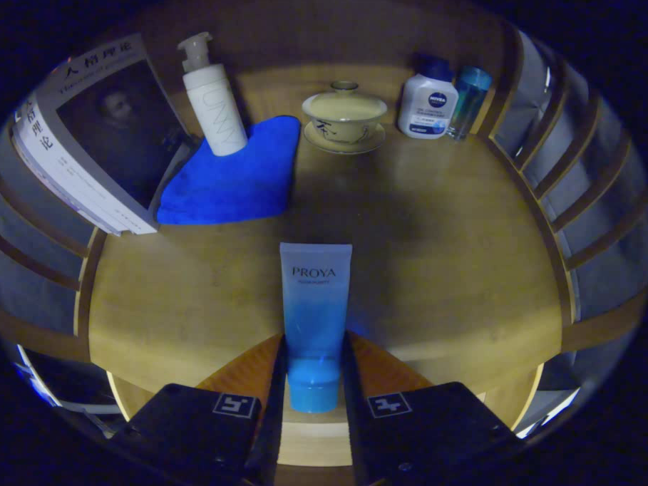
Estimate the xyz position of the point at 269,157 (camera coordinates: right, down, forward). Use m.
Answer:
(-0.060, -0.109, 0.235)

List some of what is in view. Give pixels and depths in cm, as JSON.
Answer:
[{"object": "blue plastic tube", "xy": [315, 306], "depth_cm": 12.6}, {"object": "white pump bottle", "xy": [212, 103], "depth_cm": 18.0}, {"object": "wooden table", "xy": [440, 256], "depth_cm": 17.6}, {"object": "folded blue cloth", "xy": [237, 178], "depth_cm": 22.2}]

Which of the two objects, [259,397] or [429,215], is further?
[429,215]

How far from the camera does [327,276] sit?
127 millimetres

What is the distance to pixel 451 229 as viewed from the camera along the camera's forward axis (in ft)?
0.612

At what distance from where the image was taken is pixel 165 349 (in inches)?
5.73

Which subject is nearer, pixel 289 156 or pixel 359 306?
pixel 359 306

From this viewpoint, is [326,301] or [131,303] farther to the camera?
[131,303]

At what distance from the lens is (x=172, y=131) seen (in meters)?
0.219

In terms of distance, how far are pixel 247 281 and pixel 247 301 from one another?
0.019m

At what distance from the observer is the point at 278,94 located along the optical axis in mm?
220

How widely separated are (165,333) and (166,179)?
201 millimetres

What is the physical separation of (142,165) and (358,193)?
0.236 metres

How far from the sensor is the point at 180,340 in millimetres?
151

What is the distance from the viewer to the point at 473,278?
0.163 meters

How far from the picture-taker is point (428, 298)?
161 mm

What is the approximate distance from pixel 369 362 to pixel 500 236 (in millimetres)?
187

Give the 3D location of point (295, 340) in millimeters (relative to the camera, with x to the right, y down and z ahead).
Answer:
(-17, 66, 125)
